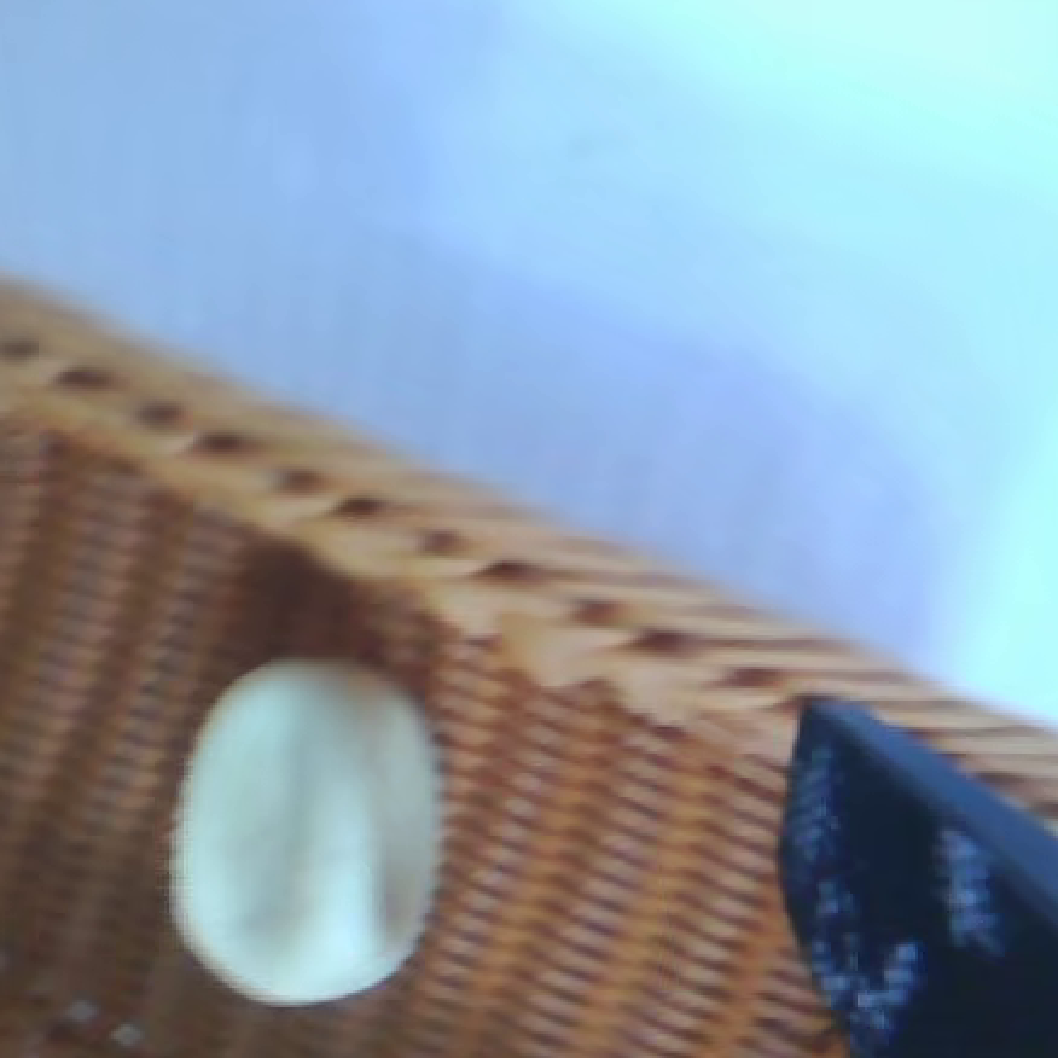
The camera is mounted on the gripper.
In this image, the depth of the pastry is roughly 249 millimetres.
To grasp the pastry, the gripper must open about 57 millimetres.
